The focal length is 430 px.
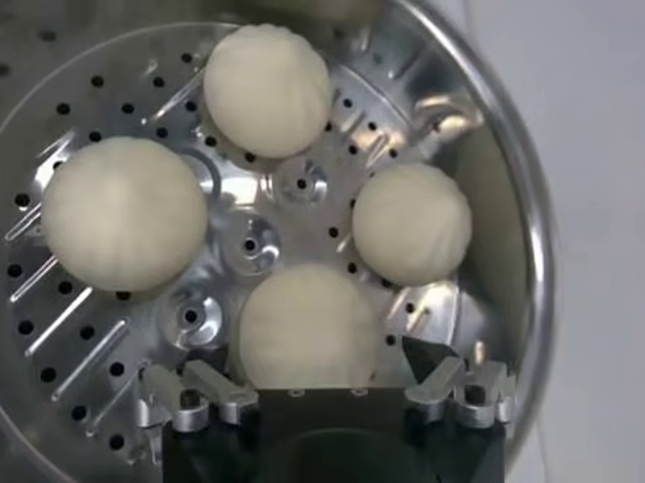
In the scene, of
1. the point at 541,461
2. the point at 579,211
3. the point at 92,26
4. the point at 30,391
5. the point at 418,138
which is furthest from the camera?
the point at 579,211

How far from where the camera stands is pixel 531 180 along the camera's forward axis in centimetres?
23.4

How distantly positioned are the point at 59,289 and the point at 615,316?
43.4cm

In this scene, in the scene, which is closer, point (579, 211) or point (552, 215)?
point (552, 215)

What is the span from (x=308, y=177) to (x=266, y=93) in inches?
2.24

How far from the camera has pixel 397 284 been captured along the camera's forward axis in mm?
257

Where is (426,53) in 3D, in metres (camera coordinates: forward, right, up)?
(0.257, 0.060, 0.110)

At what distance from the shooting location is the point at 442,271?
24.5 centimetres

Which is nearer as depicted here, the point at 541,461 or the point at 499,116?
the point at 499,116

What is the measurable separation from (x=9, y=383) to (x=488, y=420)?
0.20 meters

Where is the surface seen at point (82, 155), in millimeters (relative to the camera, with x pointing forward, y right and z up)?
(192, -110, 39)

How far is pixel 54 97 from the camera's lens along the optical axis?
8.96 inches

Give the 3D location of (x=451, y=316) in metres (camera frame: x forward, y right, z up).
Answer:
(0.271, 0.079, -0.047)

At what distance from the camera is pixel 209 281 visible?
0.761 ft

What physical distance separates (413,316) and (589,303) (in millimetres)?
227

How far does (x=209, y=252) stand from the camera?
23.7cm

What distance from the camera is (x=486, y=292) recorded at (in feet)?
0.84

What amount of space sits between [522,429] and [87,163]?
248 millimetres

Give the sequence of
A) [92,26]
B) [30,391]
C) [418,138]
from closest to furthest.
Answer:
[30,391] → [92,26] → [418,138]

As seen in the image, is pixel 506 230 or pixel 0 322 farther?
pixel 506 230

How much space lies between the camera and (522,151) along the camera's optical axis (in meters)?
0.24

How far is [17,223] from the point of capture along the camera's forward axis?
0.683 ft

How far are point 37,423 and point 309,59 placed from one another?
0.760 feet
